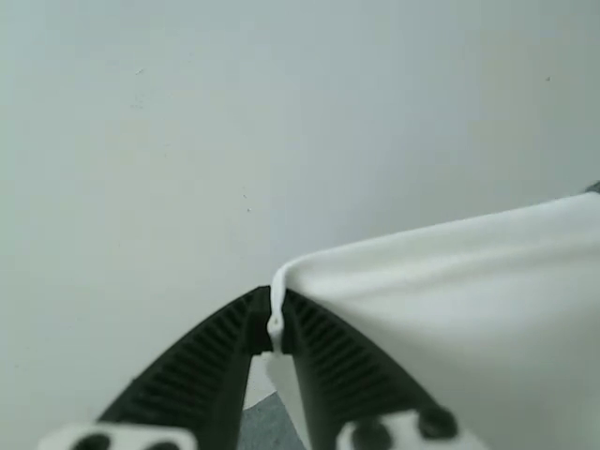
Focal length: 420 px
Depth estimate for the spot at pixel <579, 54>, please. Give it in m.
The depth is 0.362 m.
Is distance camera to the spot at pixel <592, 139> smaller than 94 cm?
Yes
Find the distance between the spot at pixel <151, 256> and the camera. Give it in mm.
356 mm, roughly.
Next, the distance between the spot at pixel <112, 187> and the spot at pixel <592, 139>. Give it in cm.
About 42.9 cm apart.
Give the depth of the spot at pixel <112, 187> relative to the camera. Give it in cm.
Looks like 32.9 cm.
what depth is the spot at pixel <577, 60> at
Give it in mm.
About 363 mm from the camera.
